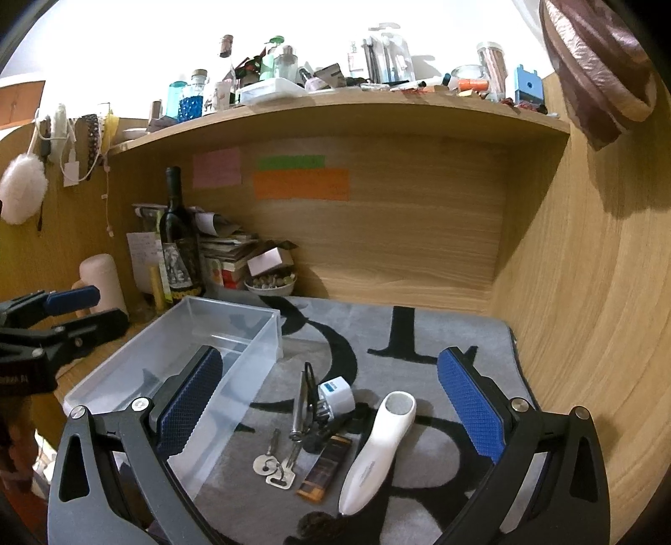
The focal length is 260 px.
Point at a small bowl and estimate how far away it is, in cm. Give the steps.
Pixel: (283, 290)
Edges: (247, 288), (293, 287)
Apparent size = √((293 − 247)² + (288 − 287)²) = 46 px
Physical size ≈ 9.3 cm
Depth = focal length × physical size ÷ apparent size = 260 × 9.3 ÷ 46 = 52.6 cm
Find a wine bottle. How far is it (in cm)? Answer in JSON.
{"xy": [178, 231], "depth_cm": 40.4}
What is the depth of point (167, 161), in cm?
53.3
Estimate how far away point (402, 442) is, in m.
0.23
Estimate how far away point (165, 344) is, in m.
0.31
